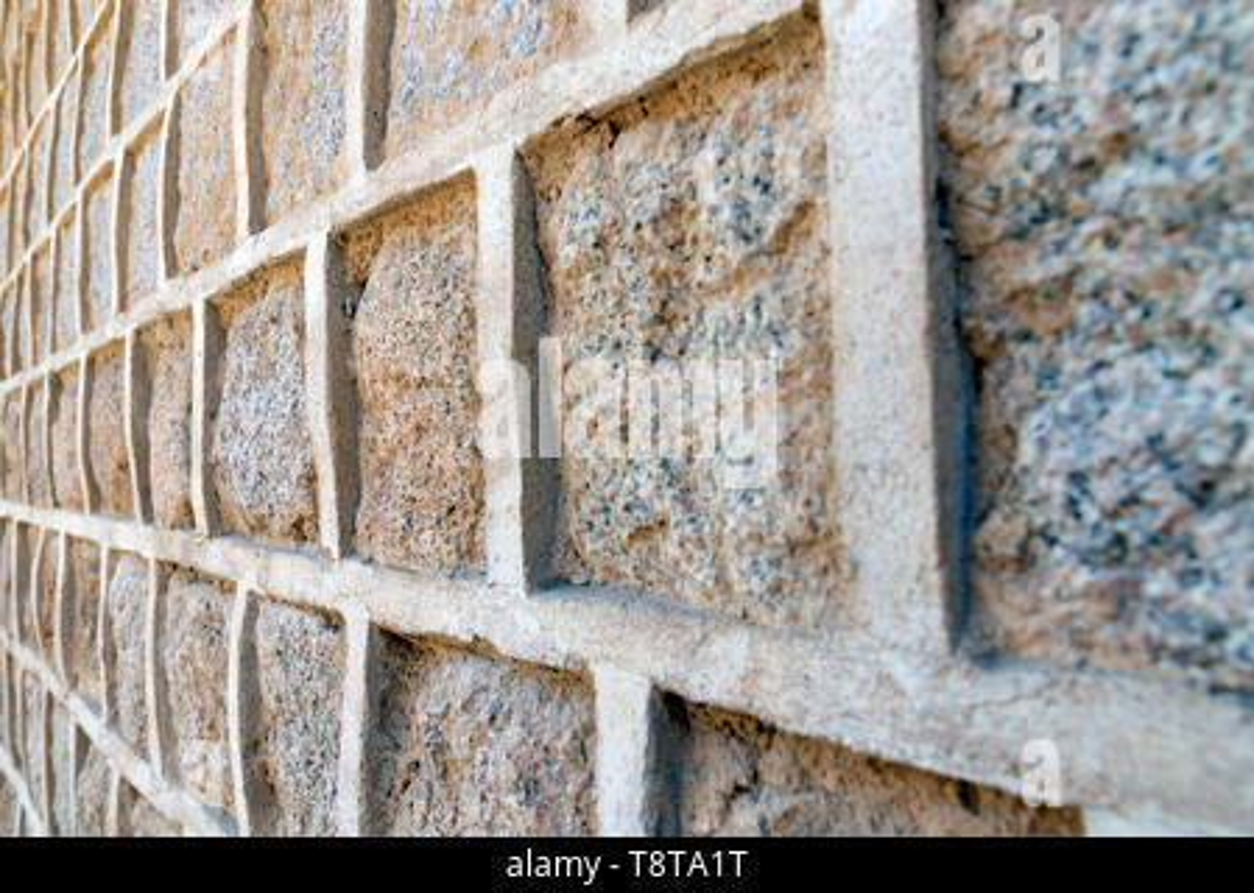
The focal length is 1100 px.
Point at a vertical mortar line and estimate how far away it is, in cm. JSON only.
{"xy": [509, 392], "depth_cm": 43.9}
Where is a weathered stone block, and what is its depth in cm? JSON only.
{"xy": [680, 308], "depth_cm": 38.3}
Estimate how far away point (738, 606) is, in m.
0.366
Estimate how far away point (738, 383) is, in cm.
36.2
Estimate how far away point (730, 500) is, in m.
0.366
